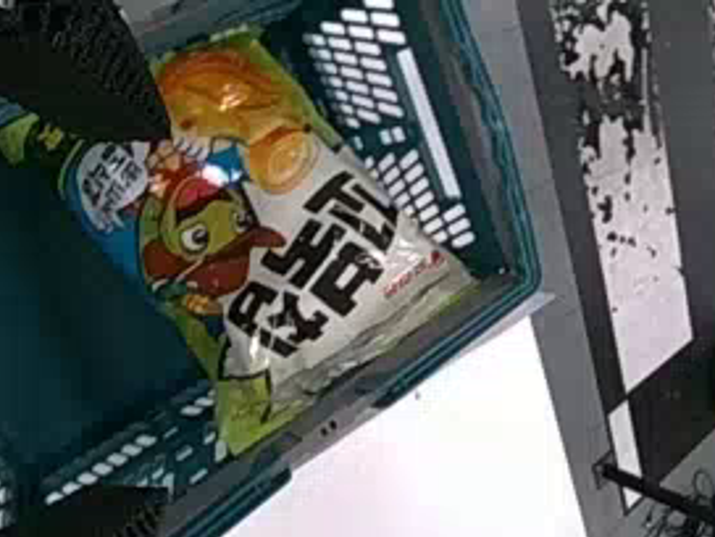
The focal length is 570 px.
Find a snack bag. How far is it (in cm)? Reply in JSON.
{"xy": [240, 217], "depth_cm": 29.1}
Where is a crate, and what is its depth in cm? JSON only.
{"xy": [64, 401], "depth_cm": 34.5}
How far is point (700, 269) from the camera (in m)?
2.057
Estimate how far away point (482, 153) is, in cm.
29.6
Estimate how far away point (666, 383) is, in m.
2.047
